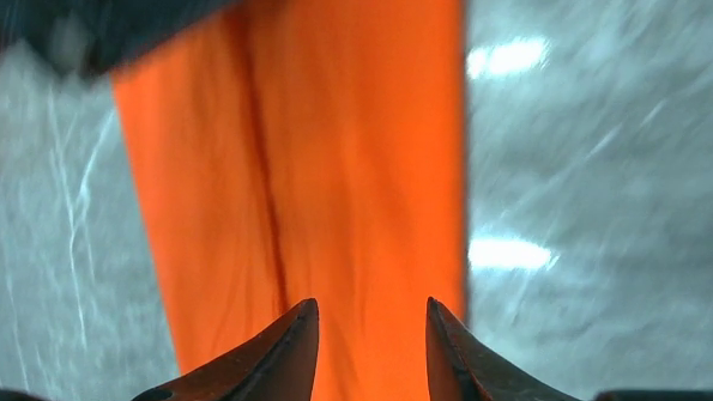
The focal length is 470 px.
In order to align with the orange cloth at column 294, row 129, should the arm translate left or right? left
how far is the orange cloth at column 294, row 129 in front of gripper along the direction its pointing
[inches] 4
